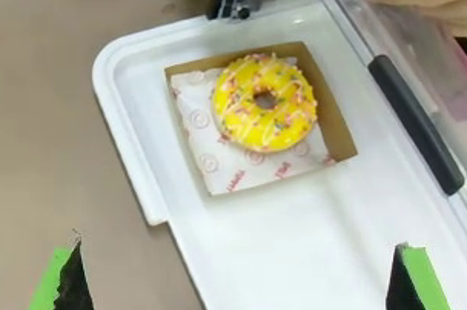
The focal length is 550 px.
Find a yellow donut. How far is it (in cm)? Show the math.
Pixel: (261, 77)
Opposite edges: (212, 102), (315, 102)
Apparent size = 315 - 212 = 103 px
Actual size ≈ 9.3 cm
Distance = focal length * actual size / apparent size = 550 * 9.3 / 103 = 49.7 cm
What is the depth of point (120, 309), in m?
0.418
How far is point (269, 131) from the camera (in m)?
0.482
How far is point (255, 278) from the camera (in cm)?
44.3
